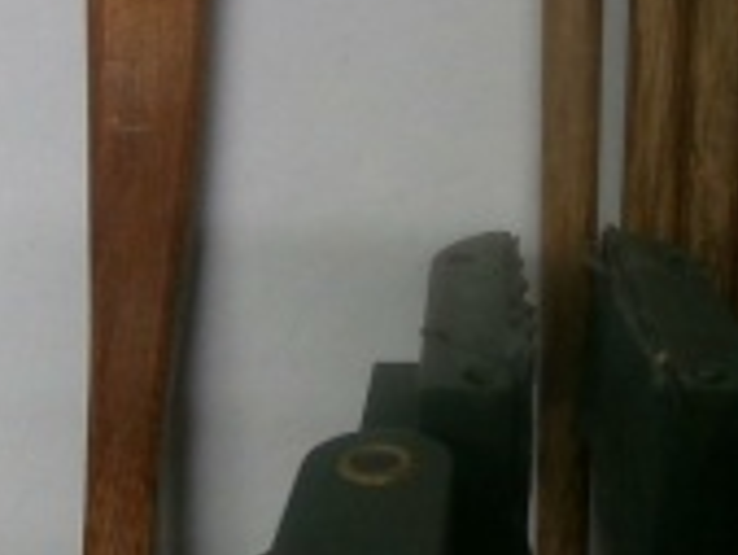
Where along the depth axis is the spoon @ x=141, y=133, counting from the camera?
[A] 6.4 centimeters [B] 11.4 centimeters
B
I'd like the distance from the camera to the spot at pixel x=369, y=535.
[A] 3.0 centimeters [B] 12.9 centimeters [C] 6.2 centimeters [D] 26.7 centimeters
C
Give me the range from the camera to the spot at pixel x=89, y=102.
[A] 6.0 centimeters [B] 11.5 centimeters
B
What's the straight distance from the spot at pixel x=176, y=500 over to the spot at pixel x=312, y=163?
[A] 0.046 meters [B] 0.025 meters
A
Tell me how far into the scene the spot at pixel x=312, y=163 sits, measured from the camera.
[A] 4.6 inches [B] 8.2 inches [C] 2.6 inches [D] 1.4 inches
A
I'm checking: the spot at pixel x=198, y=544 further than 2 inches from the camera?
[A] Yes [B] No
A
